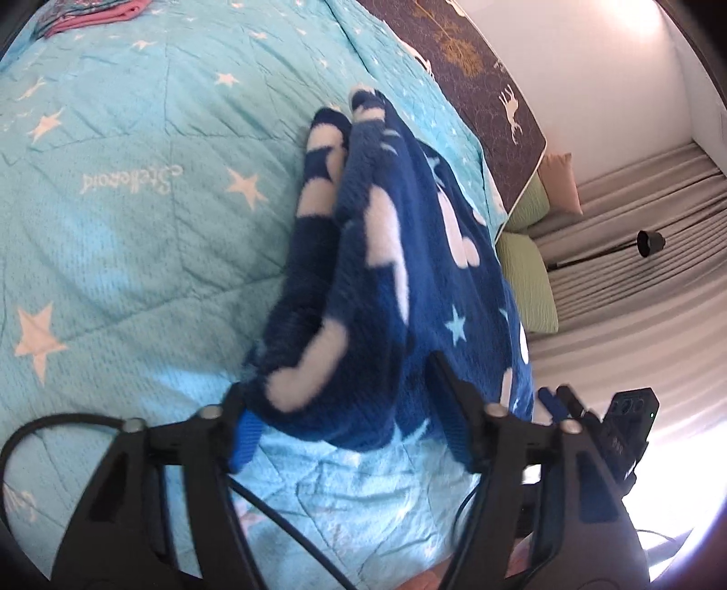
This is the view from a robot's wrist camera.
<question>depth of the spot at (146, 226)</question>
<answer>approximately 8.9 cm</answer>
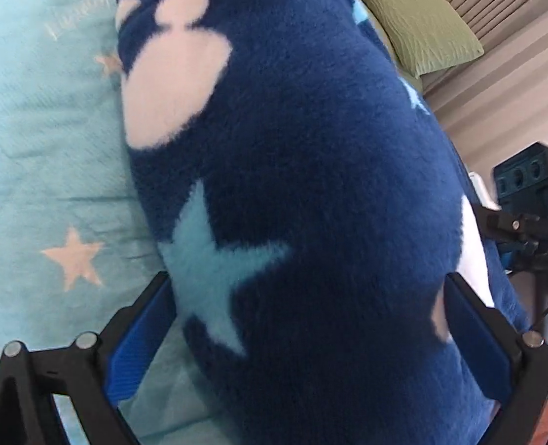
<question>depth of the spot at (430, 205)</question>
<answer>approximately 10.0 cm</answer>
